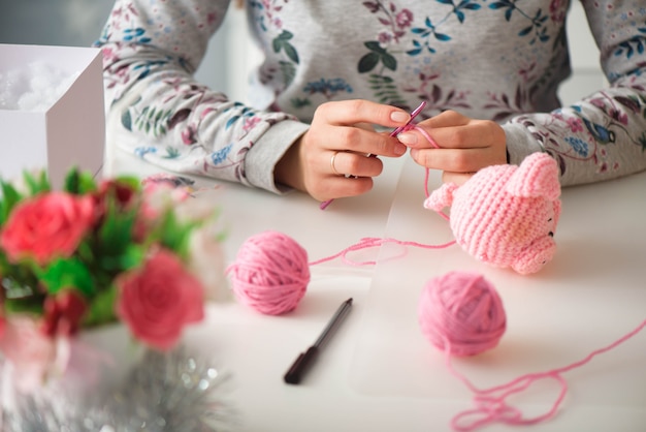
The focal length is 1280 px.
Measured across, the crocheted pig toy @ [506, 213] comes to 3.5 inches.
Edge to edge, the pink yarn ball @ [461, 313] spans 2.8 inches.
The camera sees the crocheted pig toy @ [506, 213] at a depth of 43.8 inches.
